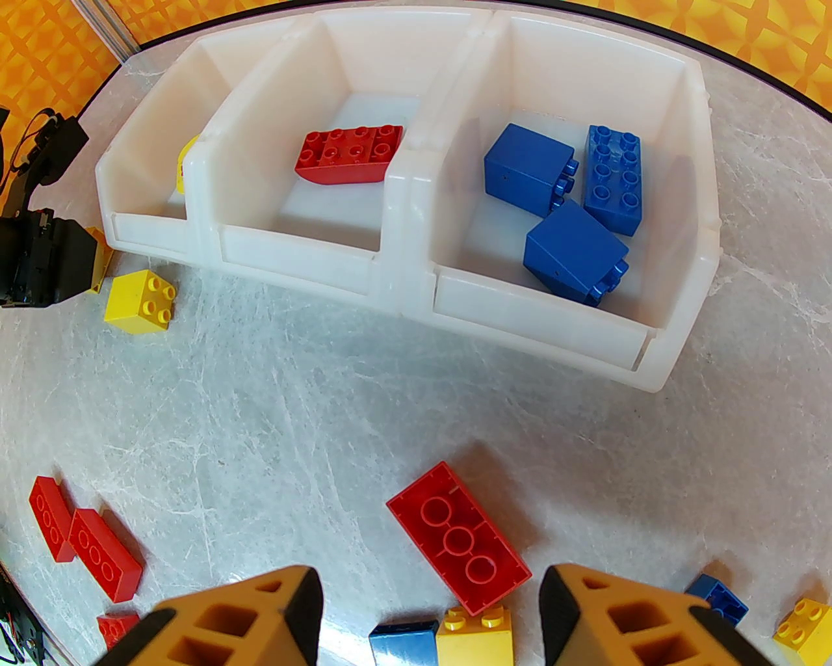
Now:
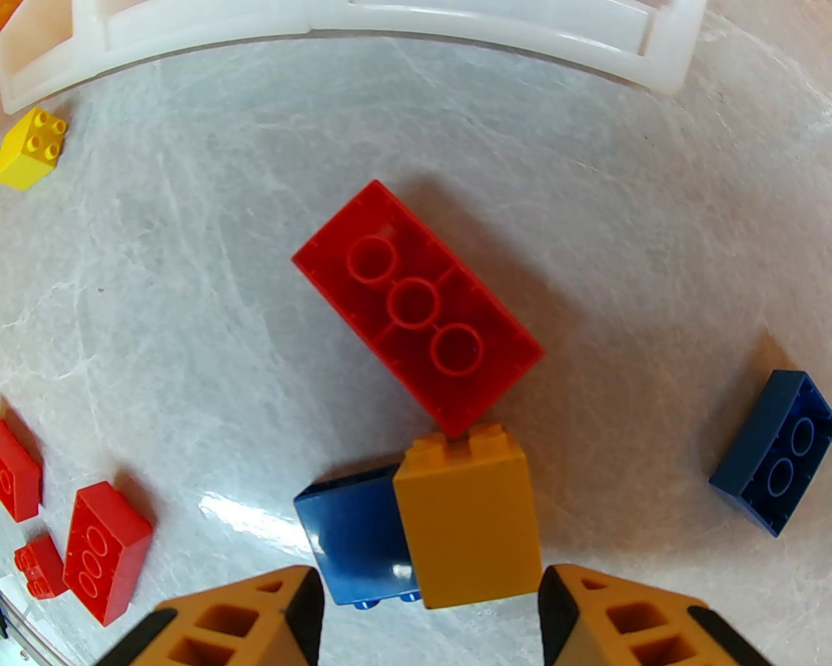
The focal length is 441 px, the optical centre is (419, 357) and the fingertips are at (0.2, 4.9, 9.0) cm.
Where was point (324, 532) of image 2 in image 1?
[385, 657]
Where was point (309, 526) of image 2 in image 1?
[376, 653]
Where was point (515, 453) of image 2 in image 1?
[506, 630]
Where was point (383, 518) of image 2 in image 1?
[425, 652]
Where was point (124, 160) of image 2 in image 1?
[240, 360]
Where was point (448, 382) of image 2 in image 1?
[474, 586]
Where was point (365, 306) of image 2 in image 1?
[429, 538]
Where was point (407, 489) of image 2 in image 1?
[443, 641]
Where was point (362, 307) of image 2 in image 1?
[427, 539]
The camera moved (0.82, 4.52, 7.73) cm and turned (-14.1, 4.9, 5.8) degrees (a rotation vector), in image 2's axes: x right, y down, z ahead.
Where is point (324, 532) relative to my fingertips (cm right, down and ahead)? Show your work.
In image 1: (385, 657)
Lens distortion: too large to triangulate
Depth by eye ≈ 11.8 cm
Right of the camera ≈ -2.8 cm
Down from the camera ≈ 5.1 cm
From the fingertips = (right, down, depth) − fingertips = (-2.8, 5.1, 11.8) − (0.2, 4.9, 9.0) = (-3.0, 0.2, 2.8) cm
Is that point where the fingertips would close? no
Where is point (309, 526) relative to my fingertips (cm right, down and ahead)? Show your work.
In image 1: (376, 653)
Lens distortion: too large to triangulate
Depth by eye ≈ 11.8 cm
Right of the camera ≈ -3.2 cm
Down from the camera ≈ 4.9 cm
From the fingertips = (right, down, depth) − fingertips = (-3.2, 4.9, 11.8) − (0.2, 4.9, 9.0) = (-3.4, 0.0, 2.8) cm
Is that point where the fingertips would close? no
